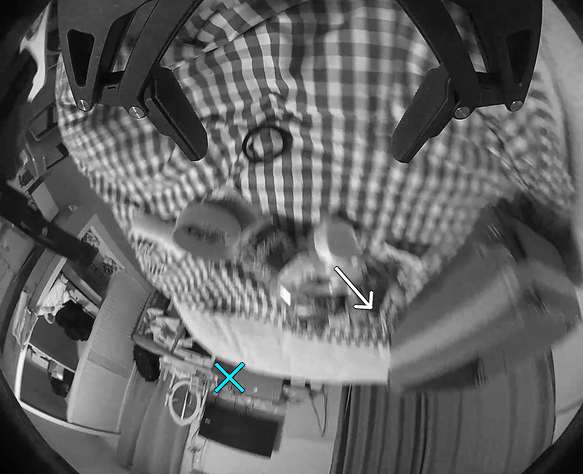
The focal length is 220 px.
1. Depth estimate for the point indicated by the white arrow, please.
0.247 m
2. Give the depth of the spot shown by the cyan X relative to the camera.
1.692 m
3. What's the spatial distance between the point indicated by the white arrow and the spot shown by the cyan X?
2.110 m
